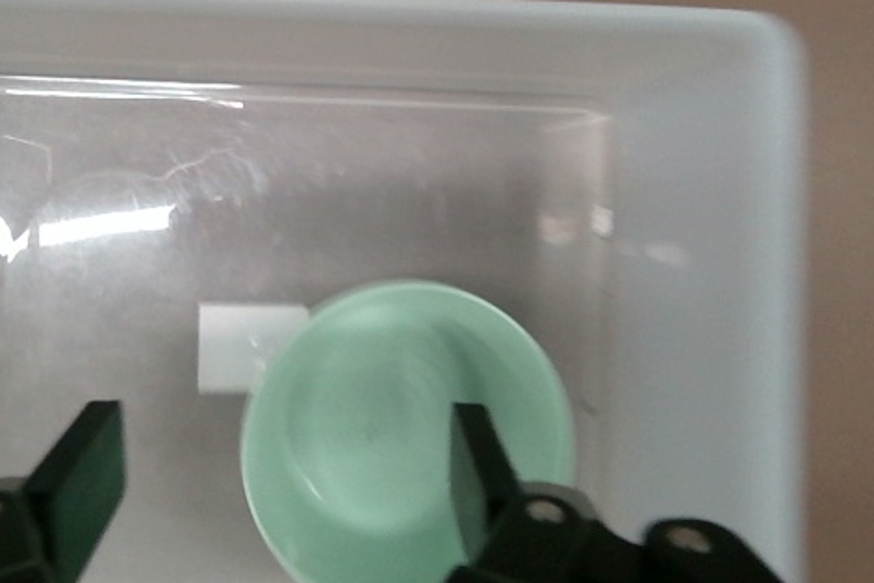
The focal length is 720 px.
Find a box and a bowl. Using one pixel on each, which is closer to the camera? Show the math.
Box: at (290, 13), depth: about 21.9 cm
Bowl: at (401, 435), depth: about 30.6 cm
Comparison: 21.9 < 30.6
Closer to the camera: box
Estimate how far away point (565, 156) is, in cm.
31.7
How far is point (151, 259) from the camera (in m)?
0.30
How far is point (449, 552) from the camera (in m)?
0.29
